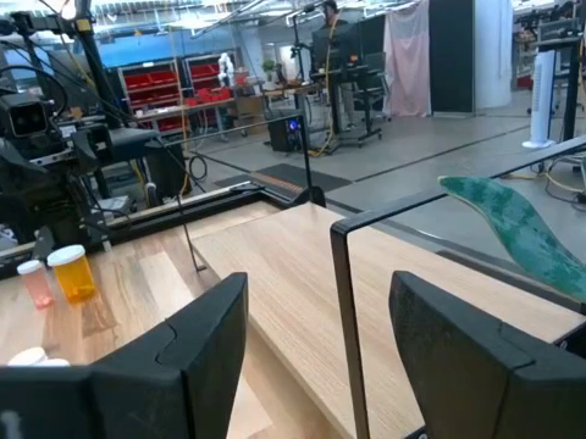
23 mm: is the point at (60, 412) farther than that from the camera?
Yep.

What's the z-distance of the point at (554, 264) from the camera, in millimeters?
95 mm.

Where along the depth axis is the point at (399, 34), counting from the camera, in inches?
136.9 in.

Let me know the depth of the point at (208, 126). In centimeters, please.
298.1 cm.

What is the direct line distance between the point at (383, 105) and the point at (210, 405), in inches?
155.6 in.

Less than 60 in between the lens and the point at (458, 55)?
Nope.

